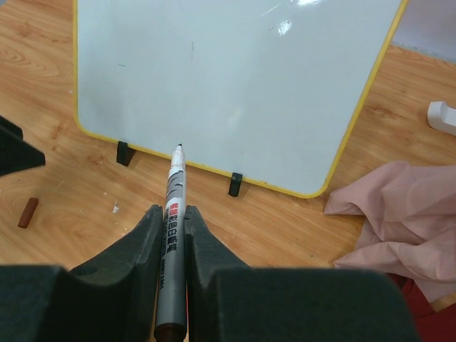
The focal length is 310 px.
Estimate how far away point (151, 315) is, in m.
0.09
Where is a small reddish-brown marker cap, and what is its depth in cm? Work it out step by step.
Location: (33, 201)
Opposite edges: (21, 227), (35, 198)
Size in pixels = √((35 - 21)² + (227 - 198)²) = 32 px
True size ≈ 4.1 cm
Distance from the camera = focal length × true size / size in pixels = 310 × 4.1 / 32 = 39.7 cm
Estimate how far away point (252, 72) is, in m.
0.34
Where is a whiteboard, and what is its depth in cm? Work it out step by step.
Location: (232, 78)
Opposite edges: (76, 98), (363, 98)
Size in pixels = 363 - 76 = 287 px
True size ≈ 35.1 cm
Distance from the camera = focal length × true size / size in pixels = 310 × 35.1 / 287 = 37.9 cm
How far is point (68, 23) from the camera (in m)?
0.60
